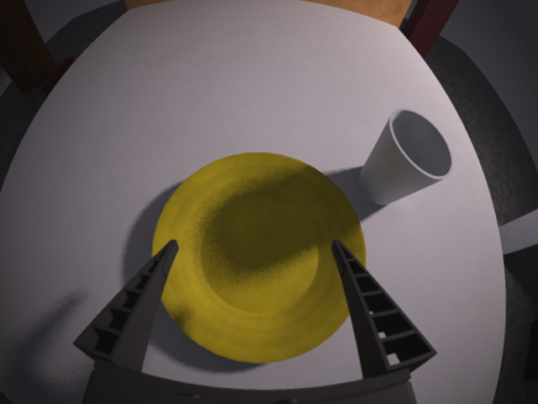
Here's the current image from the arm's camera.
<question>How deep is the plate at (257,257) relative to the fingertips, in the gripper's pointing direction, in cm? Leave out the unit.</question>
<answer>4.5</answer>
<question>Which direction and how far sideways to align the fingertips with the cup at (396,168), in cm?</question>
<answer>12.6 to the right</answer>
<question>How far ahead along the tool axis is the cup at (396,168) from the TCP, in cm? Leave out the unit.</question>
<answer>5.8</answer>
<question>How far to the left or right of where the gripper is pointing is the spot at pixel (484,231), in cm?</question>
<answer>38.3 to the right</answer>
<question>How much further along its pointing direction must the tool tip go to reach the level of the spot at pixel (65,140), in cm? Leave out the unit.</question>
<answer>15.8</answer>
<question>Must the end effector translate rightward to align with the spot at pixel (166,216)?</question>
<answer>Nope</answer>
